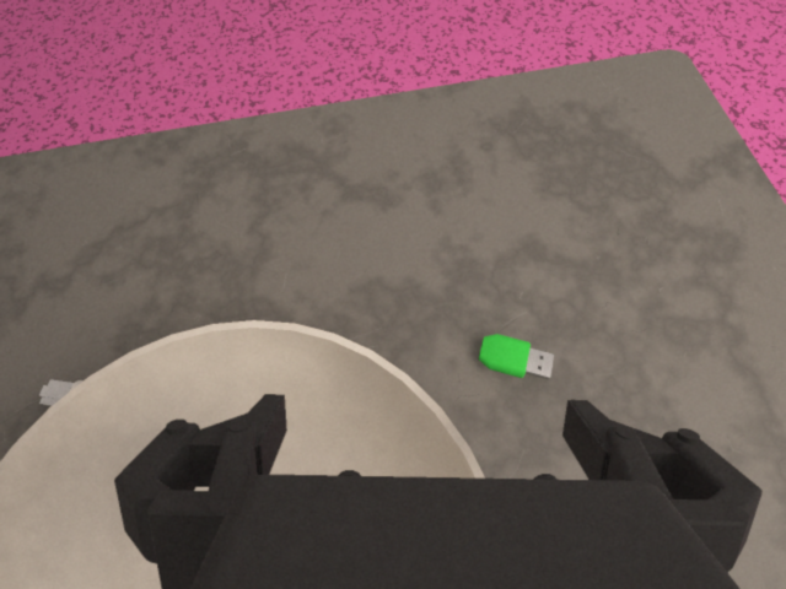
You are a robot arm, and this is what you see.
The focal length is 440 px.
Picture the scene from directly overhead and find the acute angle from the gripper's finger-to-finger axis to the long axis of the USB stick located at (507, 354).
around 16 deg
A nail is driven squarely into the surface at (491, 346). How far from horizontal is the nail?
around 80 deg
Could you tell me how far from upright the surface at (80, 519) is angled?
around 50 deg
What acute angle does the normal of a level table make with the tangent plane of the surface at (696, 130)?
around 90 deg
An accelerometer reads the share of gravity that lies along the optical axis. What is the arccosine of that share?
around 24 deg
